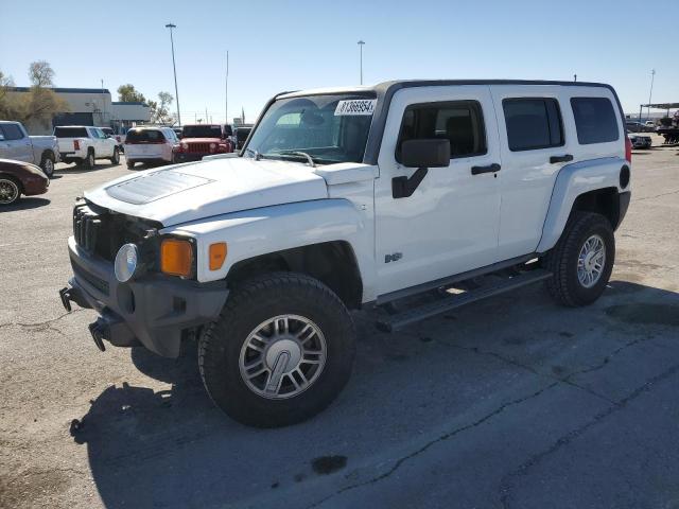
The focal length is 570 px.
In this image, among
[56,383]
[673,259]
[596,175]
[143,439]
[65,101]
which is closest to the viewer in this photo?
[143,439]

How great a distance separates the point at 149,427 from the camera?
3.31 metres

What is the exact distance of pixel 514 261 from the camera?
466cm

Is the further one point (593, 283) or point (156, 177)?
point (593, 283)

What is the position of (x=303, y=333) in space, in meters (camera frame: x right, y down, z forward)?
(-0.21, 0.46, 3.30)

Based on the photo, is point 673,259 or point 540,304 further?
point 673,259

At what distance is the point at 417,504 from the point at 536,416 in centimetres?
110

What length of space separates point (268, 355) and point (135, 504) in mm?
985

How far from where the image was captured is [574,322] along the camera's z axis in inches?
191

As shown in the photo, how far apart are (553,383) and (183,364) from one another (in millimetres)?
2598

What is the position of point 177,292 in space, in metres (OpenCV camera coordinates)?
(-0.82, 0.19, 2.87)

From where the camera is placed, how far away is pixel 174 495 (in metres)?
2.72

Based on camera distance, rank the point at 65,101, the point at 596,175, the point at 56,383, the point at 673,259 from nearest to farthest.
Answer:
the point at 56,383 → the point at 596,175 → the point at 673,259 → the point at 65,101

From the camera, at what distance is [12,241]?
27.4ft

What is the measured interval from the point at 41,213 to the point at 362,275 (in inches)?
373

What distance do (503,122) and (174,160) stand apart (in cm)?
1843

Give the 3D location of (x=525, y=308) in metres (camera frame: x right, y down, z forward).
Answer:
(1.73, 0.50, 5.26)

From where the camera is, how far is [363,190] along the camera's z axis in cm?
351

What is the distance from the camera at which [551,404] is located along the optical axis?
348 cm

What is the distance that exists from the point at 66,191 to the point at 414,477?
47.6ft

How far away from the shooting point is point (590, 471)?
2820 millimetres

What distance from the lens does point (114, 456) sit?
304 cm

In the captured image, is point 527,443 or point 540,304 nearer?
point 527,443
